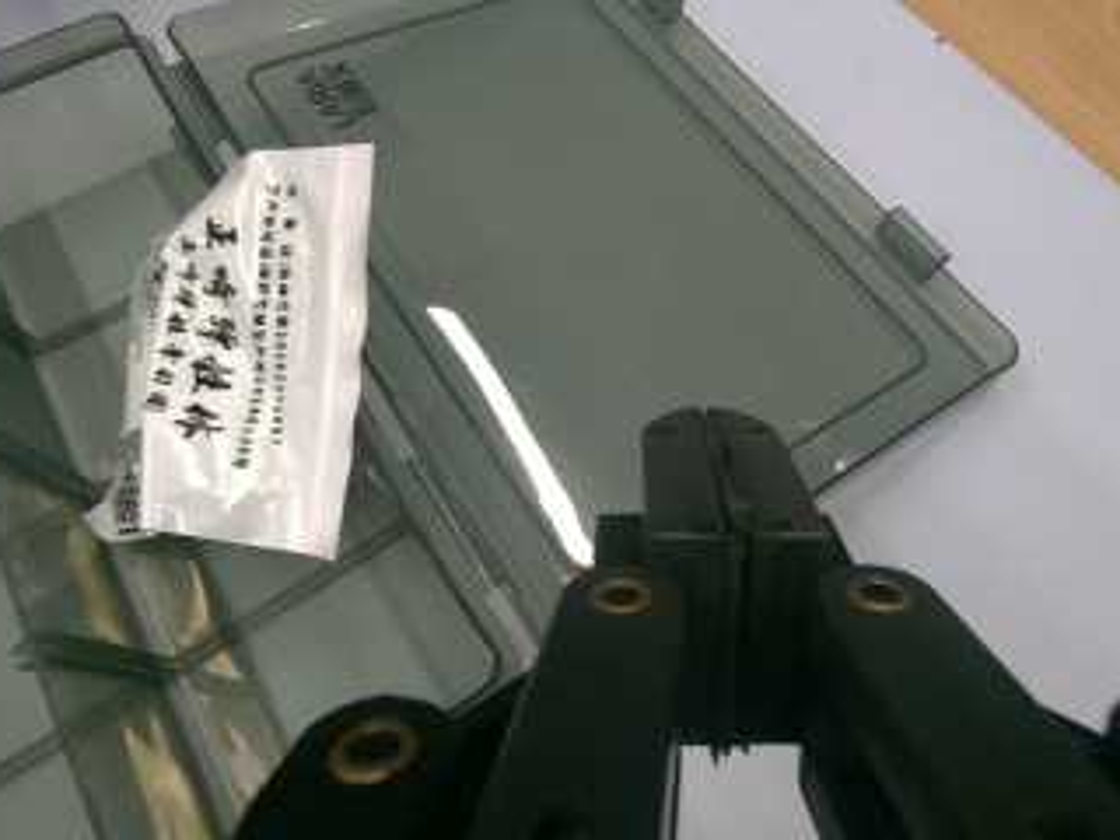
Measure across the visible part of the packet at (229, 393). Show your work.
Physical size ≈ 7.6 cm
Edges: (213, 538), (256, 152)
Size in the image = √((256 − 213)² + (538 − 152)²) = 388 px
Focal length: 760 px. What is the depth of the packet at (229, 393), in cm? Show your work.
Distance = focal length × physical size ÷ size in the image = 760 × 7.6 ÷ 388 = 14.9 cm
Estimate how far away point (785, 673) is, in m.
0.077
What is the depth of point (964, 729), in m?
0.053
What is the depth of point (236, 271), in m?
0.149
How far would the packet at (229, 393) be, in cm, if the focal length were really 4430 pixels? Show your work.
Distance = focal length × physical size ÷ size in the image = 4430 × 7.6 ÷ 388 = 86.8 cm
